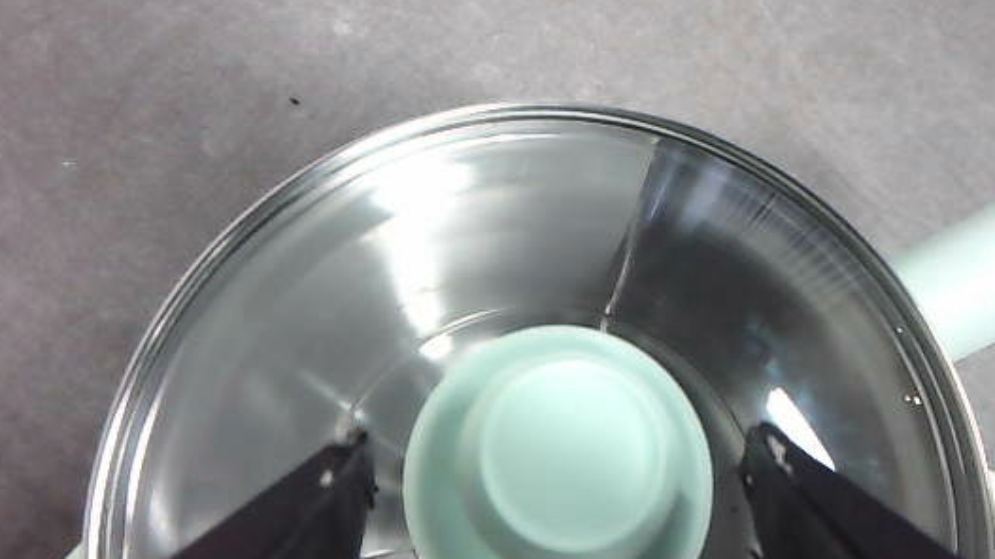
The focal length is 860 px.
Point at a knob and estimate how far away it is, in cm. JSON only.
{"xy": [557, 478], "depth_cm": 11.5}
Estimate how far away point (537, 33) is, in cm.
36.1
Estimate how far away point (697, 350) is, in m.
0.188
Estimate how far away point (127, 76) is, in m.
0.344
